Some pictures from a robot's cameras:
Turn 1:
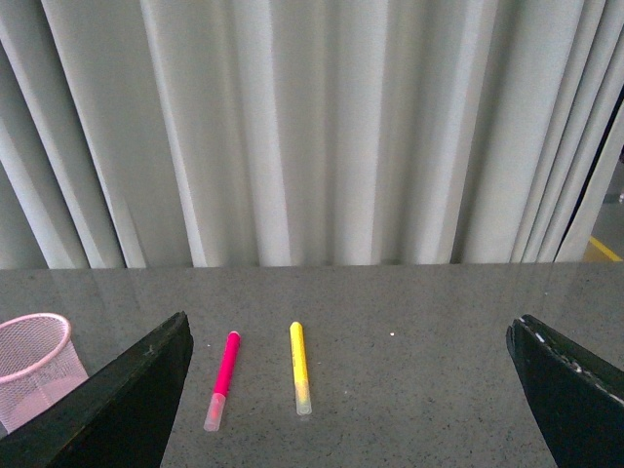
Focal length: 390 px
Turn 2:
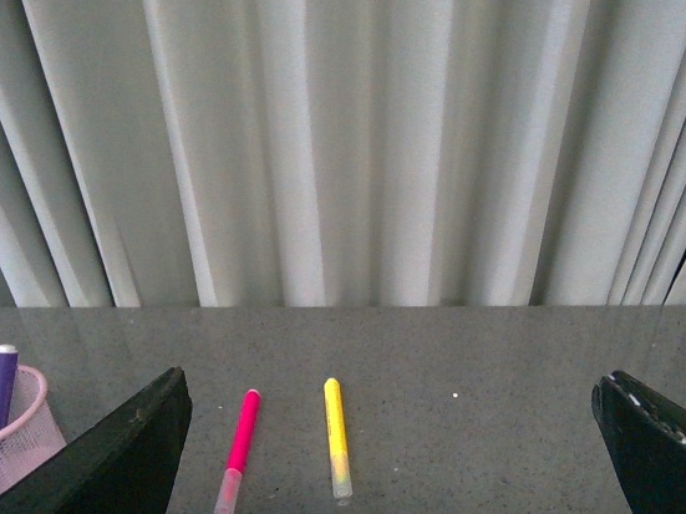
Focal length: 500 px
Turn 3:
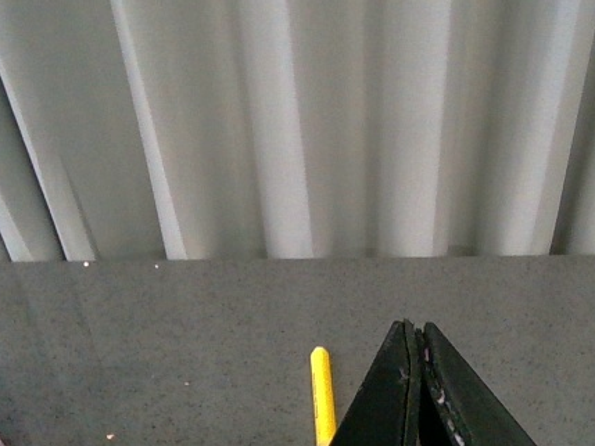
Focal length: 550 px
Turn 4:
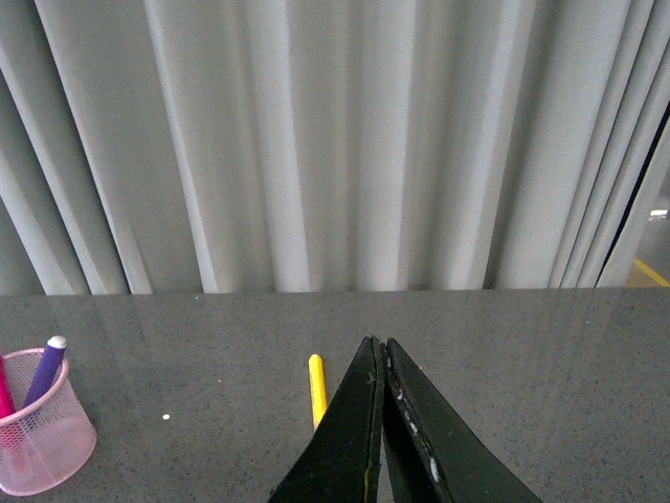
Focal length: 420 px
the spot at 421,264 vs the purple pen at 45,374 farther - The spot at 421,264.
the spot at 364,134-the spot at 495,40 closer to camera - The spot at 495,40.
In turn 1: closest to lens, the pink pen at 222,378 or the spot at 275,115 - The pink pen at 222,378.
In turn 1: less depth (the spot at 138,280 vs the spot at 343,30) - The spot at 343,30.
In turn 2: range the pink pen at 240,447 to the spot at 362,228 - 330 mm.
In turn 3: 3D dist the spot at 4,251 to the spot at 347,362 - 439 mm.
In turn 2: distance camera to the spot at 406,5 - 508 mm.
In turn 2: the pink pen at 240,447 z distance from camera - 436 mm.
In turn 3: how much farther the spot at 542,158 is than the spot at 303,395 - 80 mm.
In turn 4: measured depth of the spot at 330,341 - 549 mm.
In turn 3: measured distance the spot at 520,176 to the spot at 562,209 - 102 mm.
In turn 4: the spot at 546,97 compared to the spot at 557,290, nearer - The spot at 546,97.
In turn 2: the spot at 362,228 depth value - 664 mm.
